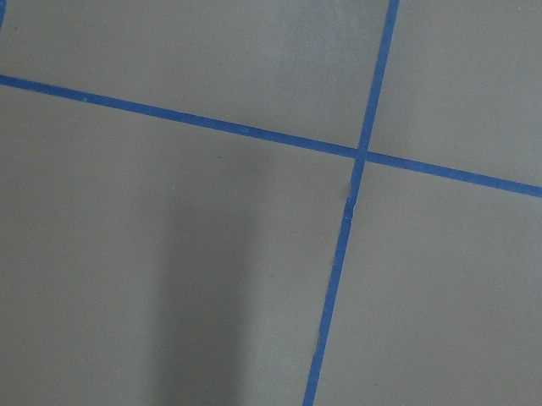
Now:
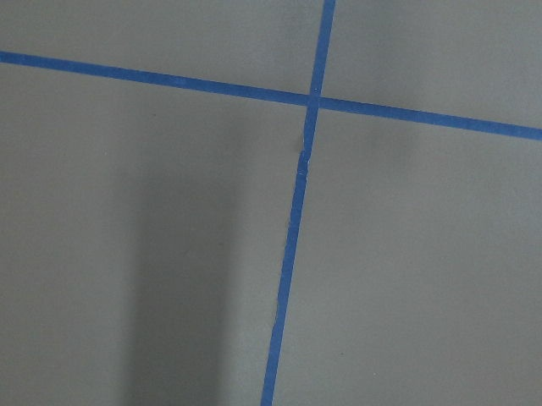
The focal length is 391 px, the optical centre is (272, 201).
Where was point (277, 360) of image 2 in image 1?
[315, 387]
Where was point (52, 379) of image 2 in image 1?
[107, 391]
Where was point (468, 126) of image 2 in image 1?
[498, 185]
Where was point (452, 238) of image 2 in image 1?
[480, 284]
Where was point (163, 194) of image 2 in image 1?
[222, 228]
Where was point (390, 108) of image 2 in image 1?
[429, 165]
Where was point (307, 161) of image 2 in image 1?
[353, 207]
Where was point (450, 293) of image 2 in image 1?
[476, 335]
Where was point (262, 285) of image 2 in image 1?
[306, 316]
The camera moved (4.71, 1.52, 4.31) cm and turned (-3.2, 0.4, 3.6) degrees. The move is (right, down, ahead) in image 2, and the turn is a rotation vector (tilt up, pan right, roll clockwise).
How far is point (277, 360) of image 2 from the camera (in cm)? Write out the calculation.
In image 1: (315, 387)
Lens distortion: small
With the camera's turn undone = (315, 387) rotated by (3.2, -0.4, -3.6) degrees = (322, 358)
Shift in x = 322 − 277 = 45 px
Pixels from centre = 322 − 272 = 50 px
Depth = (focal length × move right − pixels from centre × move ahead) / shift = (391 × 4.71 − 50 × 4.31) / 45 = (1841.61 − 215.5) / 45 = 1626.11 / 45 = 36.1 cm
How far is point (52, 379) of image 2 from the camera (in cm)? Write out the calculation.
In image 1: (107, 391)
Lens distortion: small
With the camera's turn undone = (107, 391) rotated by (3.2, -0.4, -3.6) degrees = (119, 375)
Shift in x = 119 − 52 = 67 px
Pixels from centre = 119 − 272 = -153 px
Depth = (focal length × move right − pixels from centre × move ahead) / shift = (391 × 4.71 − (-153) × 4.31) / 67 = (1841.61 − (-659.43)) / 67 = 2501.04 / 67 = 37.3 cm
